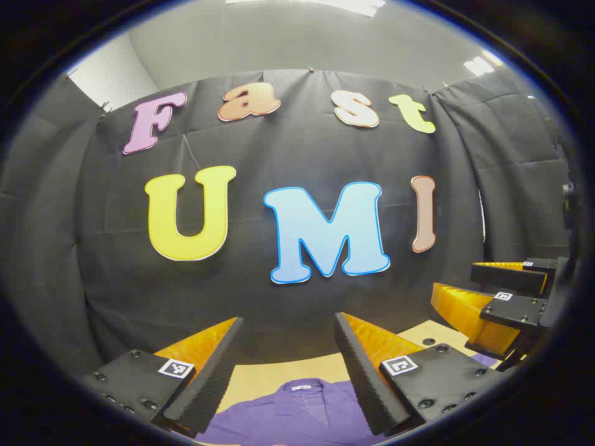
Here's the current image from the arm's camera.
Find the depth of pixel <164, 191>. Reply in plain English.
0.60m or so.

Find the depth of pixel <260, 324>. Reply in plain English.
0.59m or so.

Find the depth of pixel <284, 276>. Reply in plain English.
0.61m or so.

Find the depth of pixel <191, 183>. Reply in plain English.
0.62m or so.

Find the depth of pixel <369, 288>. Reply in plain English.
0.64m or so.

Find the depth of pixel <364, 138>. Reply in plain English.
0.68m or so.

